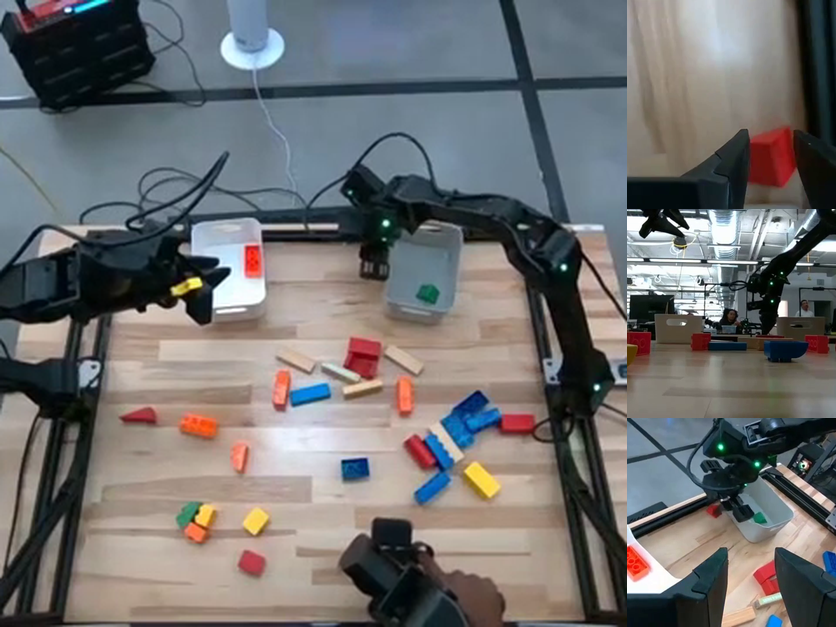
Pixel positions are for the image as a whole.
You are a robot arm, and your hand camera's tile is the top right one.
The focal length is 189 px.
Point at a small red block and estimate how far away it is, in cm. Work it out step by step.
Position in the image: (770, 159)
Edge pixels: (772, 185), (774, 129)
Size in pixels = √((774 - 772)² + (185 - 129)²) = 56 px
True size ≈ 3.8 cm
Depth = focal length · true size / size in pixels = 189 · 3.8 / 56 = 12.8 cm
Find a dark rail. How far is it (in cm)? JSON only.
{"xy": [822, 75], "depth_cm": 12.3}
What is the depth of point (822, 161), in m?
0.071
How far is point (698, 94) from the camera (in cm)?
12.0
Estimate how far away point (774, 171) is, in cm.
12.0
